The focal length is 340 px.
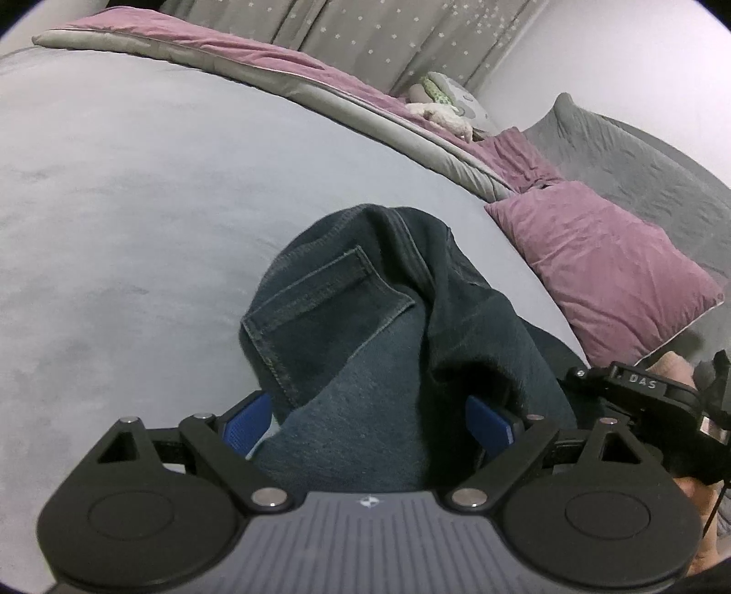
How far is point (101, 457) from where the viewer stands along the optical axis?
0.07 metres

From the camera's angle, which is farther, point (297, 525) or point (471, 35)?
point (471, 35)

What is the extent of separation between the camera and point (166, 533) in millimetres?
44

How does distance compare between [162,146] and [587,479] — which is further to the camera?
[162,146]

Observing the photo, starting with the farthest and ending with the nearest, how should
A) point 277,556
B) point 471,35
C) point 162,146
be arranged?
1. point 471,35
2. point 162,146
3. point 277,556

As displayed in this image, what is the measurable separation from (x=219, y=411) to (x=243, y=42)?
1.05 meters

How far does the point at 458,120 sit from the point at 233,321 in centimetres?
109.7

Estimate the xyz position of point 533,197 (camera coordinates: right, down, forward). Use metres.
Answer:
(0.482, -0.345, 0.874)

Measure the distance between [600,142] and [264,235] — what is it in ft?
4.50

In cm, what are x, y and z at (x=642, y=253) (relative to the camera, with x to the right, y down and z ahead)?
(61.5, -13.9, 57.6)

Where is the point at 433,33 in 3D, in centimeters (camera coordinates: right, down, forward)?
(42.8, -188.2, 167.0)

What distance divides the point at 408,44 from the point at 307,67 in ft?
4.98

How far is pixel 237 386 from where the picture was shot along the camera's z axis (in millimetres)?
214

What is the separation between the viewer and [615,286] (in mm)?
592

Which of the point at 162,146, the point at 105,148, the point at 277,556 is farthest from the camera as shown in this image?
the point at 162,146

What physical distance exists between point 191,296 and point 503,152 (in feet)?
4.70

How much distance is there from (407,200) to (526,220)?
1.343 ft

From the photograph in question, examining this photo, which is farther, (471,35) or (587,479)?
(471,35)

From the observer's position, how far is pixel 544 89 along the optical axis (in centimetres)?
147.7

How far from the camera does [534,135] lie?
4.346 ft

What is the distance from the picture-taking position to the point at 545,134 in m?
1.27

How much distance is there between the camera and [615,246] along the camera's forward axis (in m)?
0.63

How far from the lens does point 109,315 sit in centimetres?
18.8
